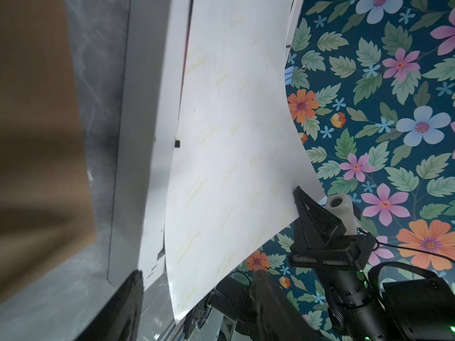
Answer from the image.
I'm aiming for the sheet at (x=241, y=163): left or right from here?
Easy: right.

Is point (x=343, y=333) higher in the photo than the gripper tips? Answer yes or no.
No.

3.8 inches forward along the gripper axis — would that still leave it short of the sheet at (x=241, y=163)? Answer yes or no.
Yes

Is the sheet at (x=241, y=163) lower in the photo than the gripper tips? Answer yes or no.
No.

